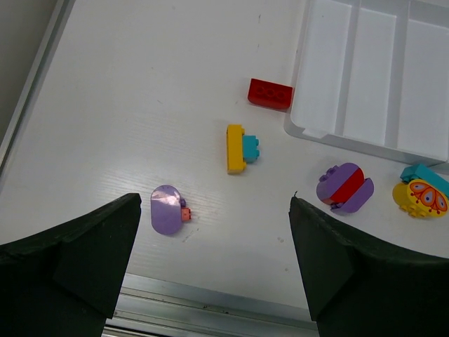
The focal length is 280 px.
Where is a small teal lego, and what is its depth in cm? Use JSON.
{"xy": [251, 154], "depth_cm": 37.3}
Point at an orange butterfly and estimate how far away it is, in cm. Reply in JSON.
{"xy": [426, 193], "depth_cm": 37.8}
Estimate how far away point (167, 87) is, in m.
0.418
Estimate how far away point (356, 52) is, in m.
0.450
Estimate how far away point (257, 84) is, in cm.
40.6
